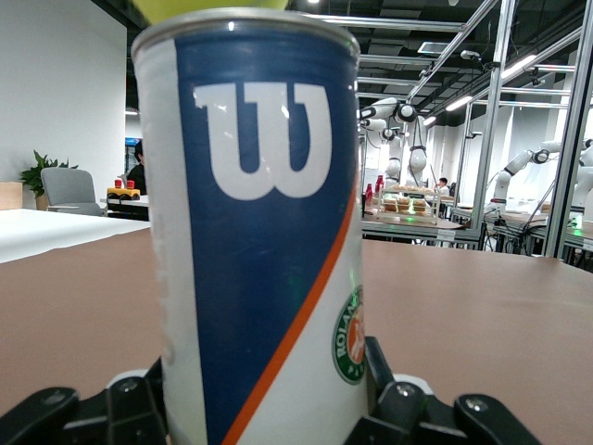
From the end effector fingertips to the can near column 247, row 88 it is 125 millimetres.
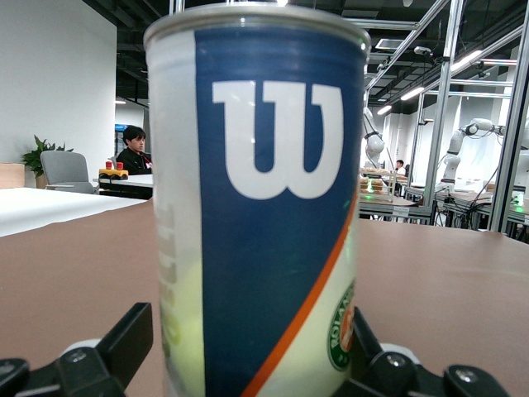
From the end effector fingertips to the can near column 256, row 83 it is 125 millimetres.
